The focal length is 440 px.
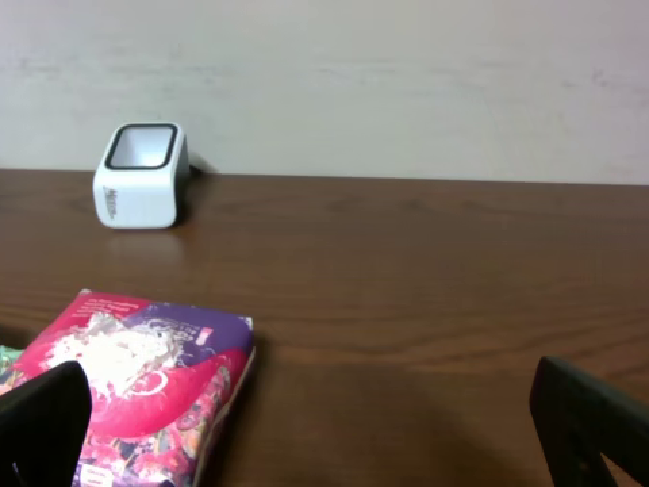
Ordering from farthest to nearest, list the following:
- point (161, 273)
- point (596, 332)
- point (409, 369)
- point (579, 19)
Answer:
point (579, 19) > point (161, 273) > point (596, 332) > point (409, 369)

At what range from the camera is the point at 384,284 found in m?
0.39

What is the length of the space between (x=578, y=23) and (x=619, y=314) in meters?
0.33

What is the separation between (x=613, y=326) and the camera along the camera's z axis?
0.35m

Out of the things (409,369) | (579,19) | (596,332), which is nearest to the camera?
(409,369)

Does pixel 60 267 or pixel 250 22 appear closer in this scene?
pixel 60 267

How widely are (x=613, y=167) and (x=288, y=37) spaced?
0.44 metres

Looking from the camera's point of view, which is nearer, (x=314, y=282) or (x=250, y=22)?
(x=314, y=282)

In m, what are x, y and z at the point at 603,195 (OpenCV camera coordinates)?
(0.343, -0.059, 0.552)

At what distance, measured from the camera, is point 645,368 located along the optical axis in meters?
0.32

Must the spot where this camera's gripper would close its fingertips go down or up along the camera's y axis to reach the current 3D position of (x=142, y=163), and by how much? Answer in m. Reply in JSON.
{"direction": "up", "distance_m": 0.123}

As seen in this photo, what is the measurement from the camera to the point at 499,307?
36.8 cm

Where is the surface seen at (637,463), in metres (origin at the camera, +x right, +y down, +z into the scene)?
(0.048, 0.033, 0.069)

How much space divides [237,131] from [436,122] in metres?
0.25

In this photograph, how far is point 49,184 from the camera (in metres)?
0.57

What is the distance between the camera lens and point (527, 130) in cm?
55.1

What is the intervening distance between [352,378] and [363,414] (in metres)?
0.03

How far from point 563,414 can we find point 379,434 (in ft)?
0.66

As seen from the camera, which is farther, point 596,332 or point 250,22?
point 250,22

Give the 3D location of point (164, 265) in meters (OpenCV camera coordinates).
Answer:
(-0.154, 0.021, 0.416)

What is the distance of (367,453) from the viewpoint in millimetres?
257

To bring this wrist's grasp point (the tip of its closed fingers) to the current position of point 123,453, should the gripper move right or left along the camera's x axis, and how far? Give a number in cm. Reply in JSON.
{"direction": "left", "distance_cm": 8.8}

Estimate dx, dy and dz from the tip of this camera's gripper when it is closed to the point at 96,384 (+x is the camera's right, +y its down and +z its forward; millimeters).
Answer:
(-114, 39, 127)

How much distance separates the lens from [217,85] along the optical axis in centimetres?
53.7

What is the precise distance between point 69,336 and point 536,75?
0.54 m

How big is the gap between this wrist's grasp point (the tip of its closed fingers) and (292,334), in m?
0.25

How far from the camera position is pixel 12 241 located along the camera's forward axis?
1.480 ft
